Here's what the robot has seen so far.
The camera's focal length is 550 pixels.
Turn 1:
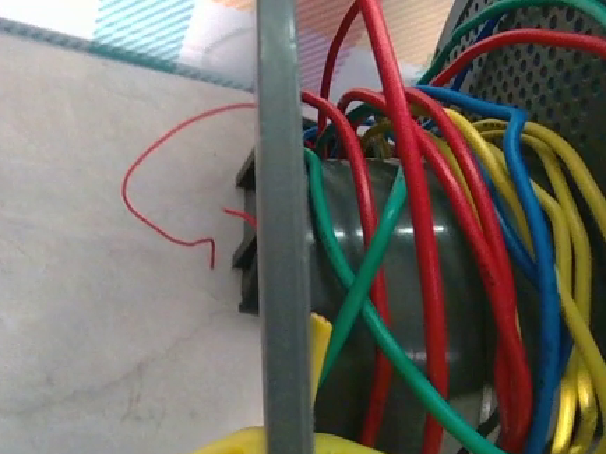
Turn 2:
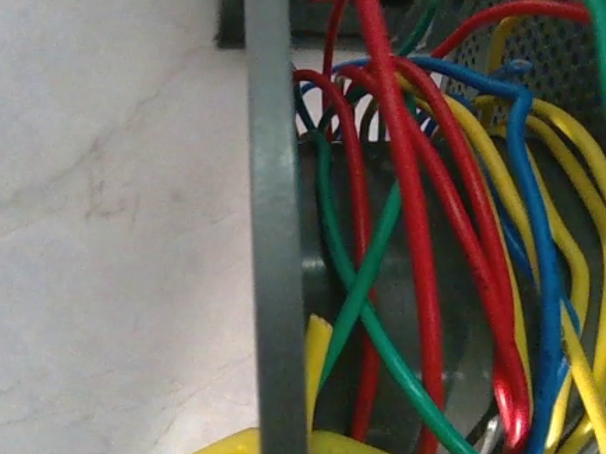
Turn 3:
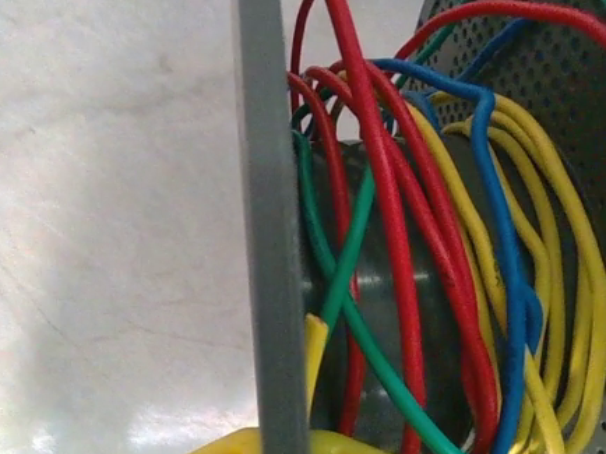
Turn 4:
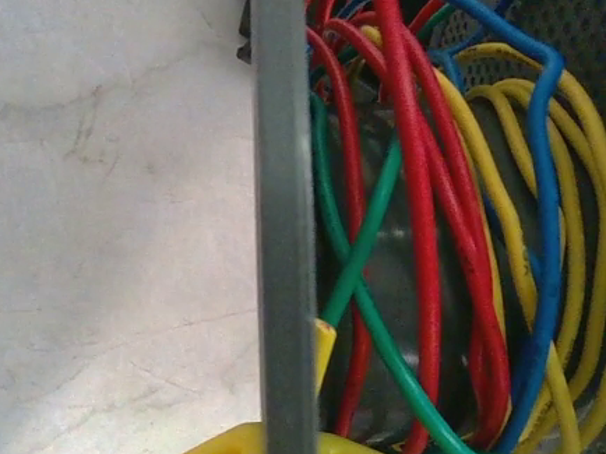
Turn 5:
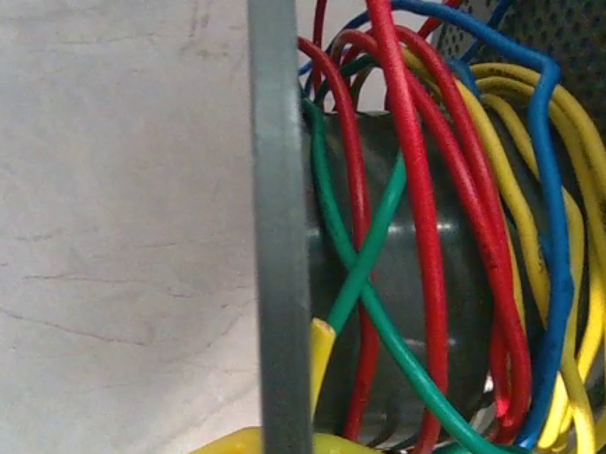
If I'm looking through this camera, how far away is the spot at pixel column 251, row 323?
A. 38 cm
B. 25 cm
B.
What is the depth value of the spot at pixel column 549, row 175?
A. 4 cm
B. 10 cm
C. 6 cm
B.
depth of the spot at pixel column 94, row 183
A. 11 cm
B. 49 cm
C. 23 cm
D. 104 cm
C.
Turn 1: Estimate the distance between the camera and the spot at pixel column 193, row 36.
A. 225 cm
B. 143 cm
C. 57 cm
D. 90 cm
C.
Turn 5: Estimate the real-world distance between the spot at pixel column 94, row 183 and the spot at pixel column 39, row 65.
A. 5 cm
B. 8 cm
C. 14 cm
A.
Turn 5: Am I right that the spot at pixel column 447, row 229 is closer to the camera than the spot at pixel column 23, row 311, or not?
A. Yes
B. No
A.
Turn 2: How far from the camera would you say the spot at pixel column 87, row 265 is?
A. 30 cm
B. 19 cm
A.
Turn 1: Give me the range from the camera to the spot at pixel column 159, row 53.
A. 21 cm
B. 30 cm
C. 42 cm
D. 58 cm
D.
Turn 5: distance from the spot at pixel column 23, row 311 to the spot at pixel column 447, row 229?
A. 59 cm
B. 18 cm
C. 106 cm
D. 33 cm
B.
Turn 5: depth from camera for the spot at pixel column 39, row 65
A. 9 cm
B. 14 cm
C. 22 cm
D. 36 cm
C.
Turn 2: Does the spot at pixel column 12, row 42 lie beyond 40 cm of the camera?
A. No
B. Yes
A.
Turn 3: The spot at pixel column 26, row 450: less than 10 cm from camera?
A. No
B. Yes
A.
